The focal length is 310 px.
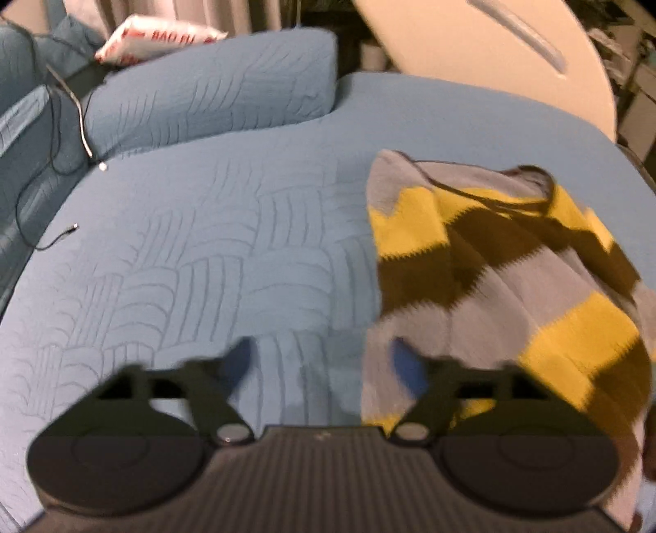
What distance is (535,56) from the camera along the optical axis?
0.56 meters

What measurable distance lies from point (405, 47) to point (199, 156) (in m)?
0.68

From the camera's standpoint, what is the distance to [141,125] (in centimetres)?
47.5

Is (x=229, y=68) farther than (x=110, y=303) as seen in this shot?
Yes

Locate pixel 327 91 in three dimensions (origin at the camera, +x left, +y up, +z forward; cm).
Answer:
(-0.3, 33.4, 47.0)

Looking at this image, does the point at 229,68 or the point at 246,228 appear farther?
the point at 229,68

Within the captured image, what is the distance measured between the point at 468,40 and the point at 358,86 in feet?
1.46

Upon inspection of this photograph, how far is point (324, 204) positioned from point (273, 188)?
6.5 cm

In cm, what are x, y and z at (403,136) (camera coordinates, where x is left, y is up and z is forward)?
(-11.3, 20.5, 39.7)

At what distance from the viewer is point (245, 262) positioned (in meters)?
0.26

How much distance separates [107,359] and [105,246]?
16.1cm

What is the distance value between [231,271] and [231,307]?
3.8cm

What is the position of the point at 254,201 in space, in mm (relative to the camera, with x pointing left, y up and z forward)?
(77, 82, 315)

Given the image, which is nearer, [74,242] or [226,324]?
[226,324]

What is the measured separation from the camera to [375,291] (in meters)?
0.24

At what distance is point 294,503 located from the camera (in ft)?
0.13

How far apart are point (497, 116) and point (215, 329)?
61.6cm

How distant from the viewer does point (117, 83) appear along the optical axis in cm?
44.7

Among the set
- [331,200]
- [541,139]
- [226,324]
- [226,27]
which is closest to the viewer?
[226,324]

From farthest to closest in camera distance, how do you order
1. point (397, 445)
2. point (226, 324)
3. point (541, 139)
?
point (541, 139) → point (226, 324) → point (397, 445)

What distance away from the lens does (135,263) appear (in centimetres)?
27.4

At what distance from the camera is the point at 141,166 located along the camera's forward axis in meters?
0.41

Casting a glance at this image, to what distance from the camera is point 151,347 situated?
0.22 m
